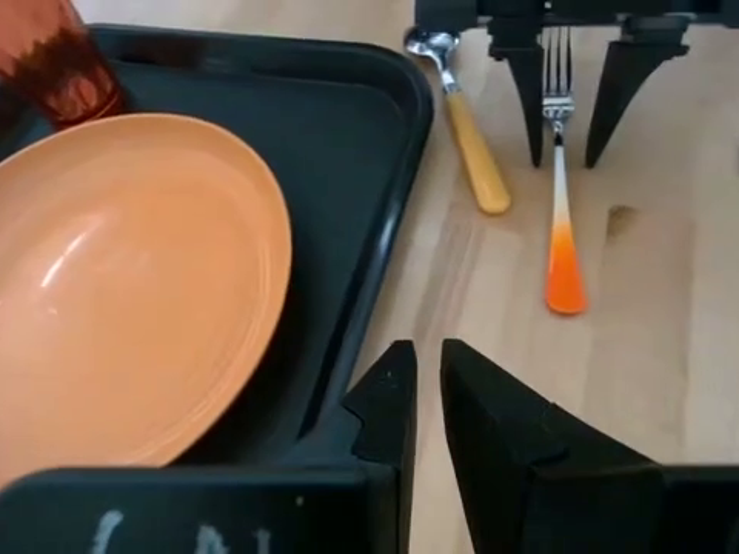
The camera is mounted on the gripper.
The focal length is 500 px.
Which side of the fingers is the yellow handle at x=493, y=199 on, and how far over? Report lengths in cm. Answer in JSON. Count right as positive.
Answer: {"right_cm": 5.6}
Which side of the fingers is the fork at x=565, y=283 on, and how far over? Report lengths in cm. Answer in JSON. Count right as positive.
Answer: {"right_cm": 8.9}
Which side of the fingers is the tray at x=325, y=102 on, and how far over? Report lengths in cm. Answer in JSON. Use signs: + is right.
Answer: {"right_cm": -5.3}
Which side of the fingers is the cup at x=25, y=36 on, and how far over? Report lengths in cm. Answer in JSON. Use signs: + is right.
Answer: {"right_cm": -24.1}
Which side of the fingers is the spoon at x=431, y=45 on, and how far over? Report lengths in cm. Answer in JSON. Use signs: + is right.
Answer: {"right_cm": 2.5}
